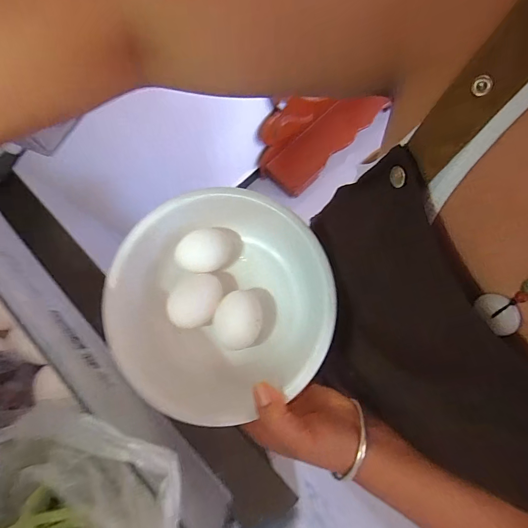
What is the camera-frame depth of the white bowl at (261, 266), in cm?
32.9
